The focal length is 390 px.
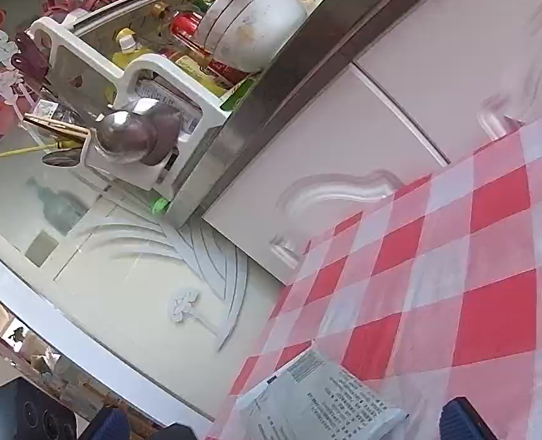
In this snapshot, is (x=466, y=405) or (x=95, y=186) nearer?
(x=466, y=405)

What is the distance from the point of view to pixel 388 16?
0.302 metres

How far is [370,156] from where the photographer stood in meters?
0.428

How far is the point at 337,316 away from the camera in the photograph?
35.3 cm

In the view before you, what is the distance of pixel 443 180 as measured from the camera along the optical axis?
360mm

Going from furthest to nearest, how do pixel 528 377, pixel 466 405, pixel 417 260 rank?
pixel 417 260 > pixel 528 377 > pixel 466 405

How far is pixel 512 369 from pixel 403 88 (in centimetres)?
28.2

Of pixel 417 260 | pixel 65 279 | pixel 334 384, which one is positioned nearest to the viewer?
pixel 334 384

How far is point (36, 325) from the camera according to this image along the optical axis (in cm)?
51.8

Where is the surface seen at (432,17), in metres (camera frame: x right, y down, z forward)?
(0.137, -0.186, 0.287)

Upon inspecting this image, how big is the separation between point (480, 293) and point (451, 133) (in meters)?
0.202

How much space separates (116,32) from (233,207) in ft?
1.255

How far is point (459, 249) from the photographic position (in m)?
0.266

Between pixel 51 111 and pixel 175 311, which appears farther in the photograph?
pixel 175 311

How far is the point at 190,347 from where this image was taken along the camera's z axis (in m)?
0.668

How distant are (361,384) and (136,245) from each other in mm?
553

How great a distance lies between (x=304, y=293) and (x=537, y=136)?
1.031 ft

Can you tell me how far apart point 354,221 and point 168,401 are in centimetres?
41.7

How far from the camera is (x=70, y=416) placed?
0.236 meters

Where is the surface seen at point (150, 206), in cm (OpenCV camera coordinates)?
(-23.1, -3.2, 72.0)

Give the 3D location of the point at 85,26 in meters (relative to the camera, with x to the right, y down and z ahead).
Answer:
(-0.295, -0.329, 0.519)

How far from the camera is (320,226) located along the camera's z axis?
1.804 feet
